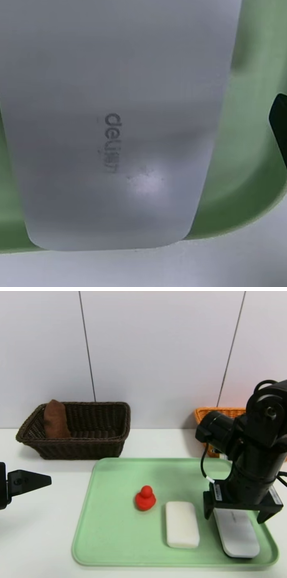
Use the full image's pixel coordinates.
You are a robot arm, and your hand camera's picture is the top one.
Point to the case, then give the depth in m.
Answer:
(108, 67), 0.106 m

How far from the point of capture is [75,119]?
0.114 m

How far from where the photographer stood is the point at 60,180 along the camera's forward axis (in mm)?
128

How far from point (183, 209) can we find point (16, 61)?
0.257ft

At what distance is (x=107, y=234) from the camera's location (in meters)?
0.151

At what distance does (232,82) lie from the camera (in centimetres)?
14.9

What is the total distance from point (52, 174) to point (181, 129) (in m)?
0.042

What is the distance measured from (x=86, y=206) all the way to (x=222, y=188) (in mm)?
70

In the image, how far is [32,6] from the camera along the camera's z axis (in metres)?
0.093

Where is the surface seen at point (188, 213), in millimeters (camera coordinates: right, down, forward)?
(15, 25, 149)

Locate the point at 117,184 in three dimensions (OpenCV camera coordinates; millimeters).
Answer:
(-9, 13, 133)

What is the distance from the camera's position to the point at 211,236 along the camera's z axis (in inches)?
7.27

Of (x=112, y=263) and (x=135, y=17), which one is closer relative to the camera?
(x=135, y=17)

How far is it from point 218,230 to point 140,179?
0.220 feet

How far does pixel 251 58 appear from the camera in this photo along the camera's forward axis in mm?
145

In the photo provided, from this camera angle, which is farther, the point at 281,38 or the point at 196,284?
the point at 196,284

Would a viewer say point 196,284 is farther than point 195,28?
Yes

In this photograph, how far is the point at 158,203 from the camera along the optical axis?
142 millimetres
